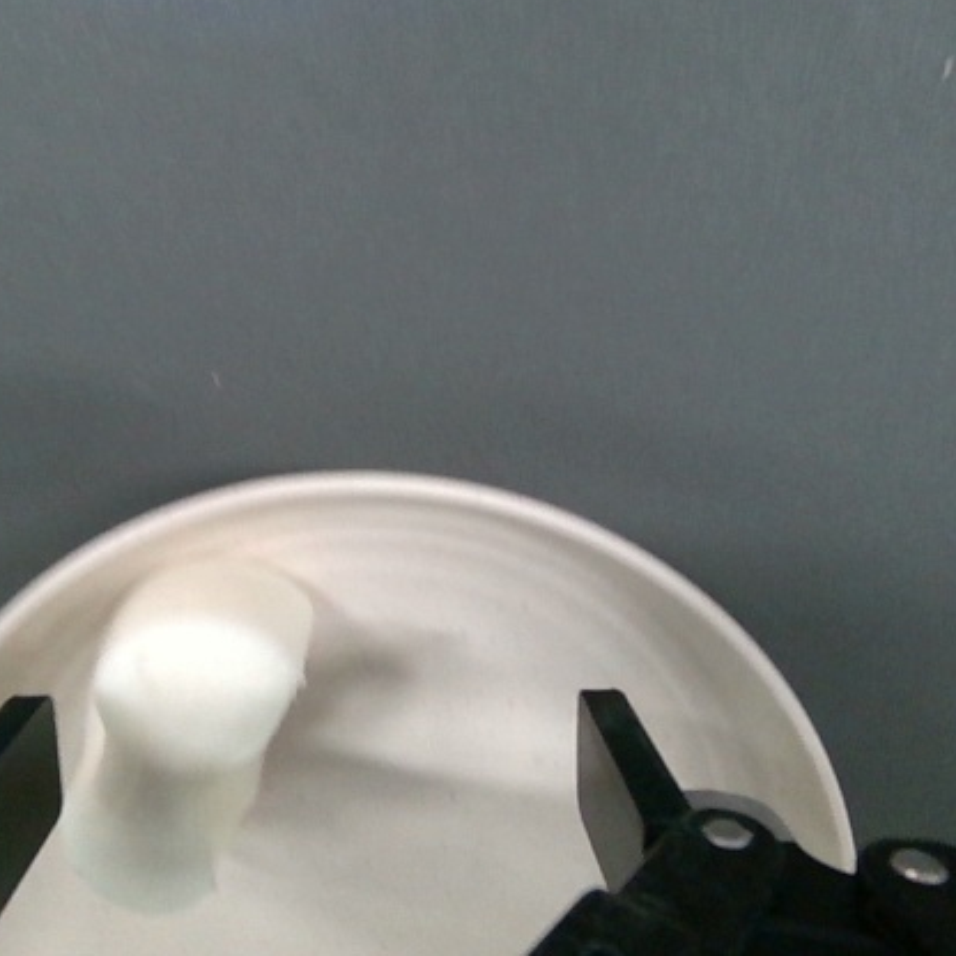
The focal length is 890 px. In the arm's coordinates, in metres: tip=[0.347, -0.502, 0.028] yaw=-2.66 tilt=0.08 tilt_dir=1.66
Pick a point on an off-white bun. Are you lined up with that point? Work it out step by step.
Off-white bun: pixel (187, 741)
Where the gripper would land: (334, 676)
Offset right in the image ≈ -0.025 m
Offset up in the image ≈ 0.003 m
Image right, in the arm's axes = (cos(yaw), sin(yaw)) = (cos(-2.66), sin(-2.66)) = (-0.886, -0.463)
Image up, in the arm's axes = (-sin(yaw), cos(yaw)) = (0.463, -0.886)
Move = offset right × image right + offset up × image up = -0.025 × (-0.886, -0.463) + 0.003 × (0.463, -0.886) = (0.024, 0.009) m
Goal = tip + move = (0.347, -0.502) + (0.024, 0.009) = (0.371, -0.493) m
Distance to move = √(0.024² + 0.009²) = 0.026 m
Lined up (within 0.02 m)? 0.026 ≥ 0.02, so no
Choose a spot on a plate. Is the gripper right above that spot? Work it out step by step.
Plate: pixel (554, 637)
Where the gripper would land: (334, 676)
Offset right in the image ≈ 0.048 m
Offset up in the image ≈ 0.009 m
Image right, in the arm's axes = (cos(yaw), sin(yaw)) = (cos(-2.66), sin(-2.66)) = (-0.886, -0.463)
Image up, in the arm's axes = (-sin(yaw), cos(yaw)) = (0.463, -0.886)
Move = offset right × image right + offset up × image up = 0.048 × (-0.886, -0.463) + 0.009 × (0.463, -0.886) = (-0.038, -0.030) m
Goal = tip + move = (0.347, -0.502) + (-0.038, -0.030) = (0.309, -0.532) m
Distance to move = √((-0.038)² + (-0.030)²) = 0.048 m
Lined up (within 0.02 m)? 0.048 ≥ 0.02, so no
